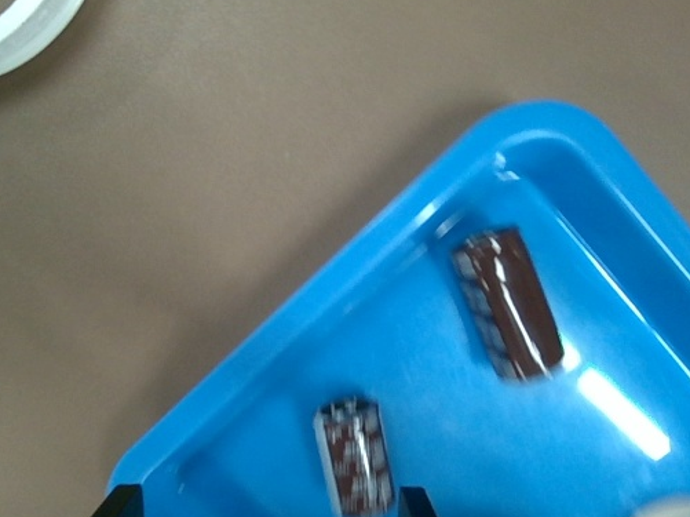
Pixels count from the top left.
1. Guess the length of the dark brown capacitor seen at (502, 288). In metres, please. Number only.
0.061
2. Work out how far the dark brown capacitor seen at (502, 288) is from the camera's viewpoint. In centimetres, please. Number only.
21.0
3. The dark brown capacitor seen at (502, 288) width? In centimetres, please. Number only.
2.9
